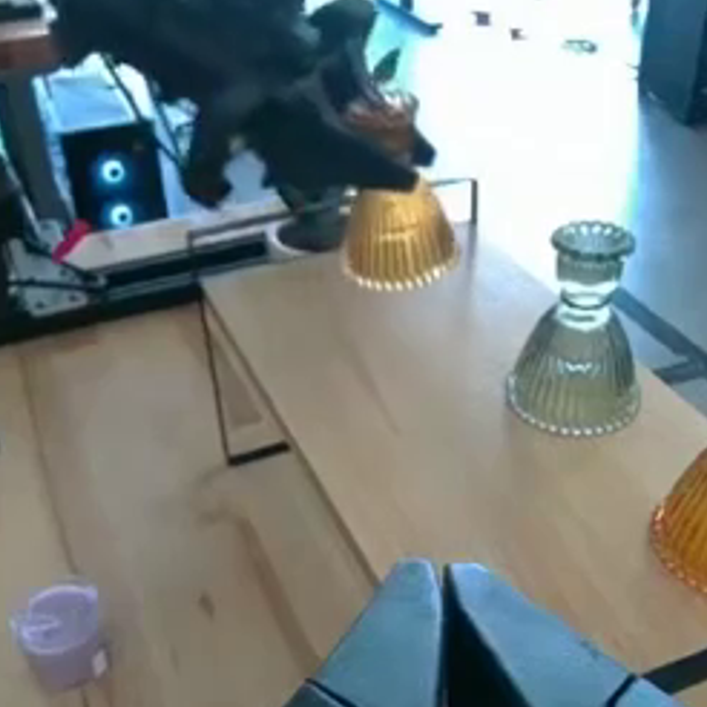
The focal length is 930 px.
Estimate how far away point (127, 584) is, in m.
0.583
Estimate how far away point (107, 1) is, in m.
0.453
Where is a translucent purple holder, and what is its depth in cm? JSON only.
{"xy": [58, 633], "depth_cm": 51.2}
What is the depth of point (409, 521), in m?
0.413
